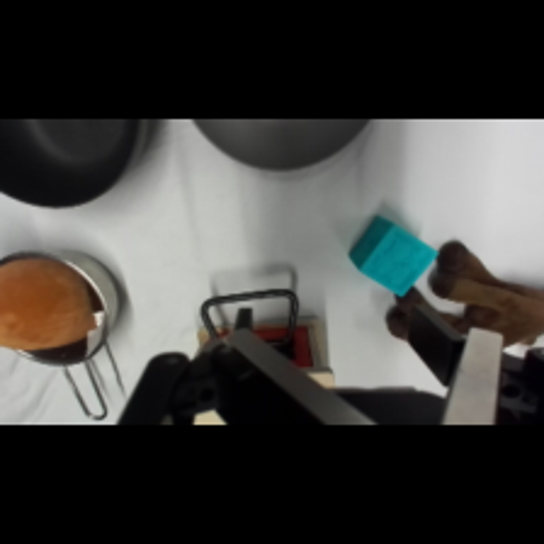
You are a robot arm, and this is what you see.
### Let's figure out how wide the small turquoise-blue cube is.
about 69 millimeters

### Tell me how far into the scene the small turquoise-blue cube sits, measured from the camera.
about 285 millimeters

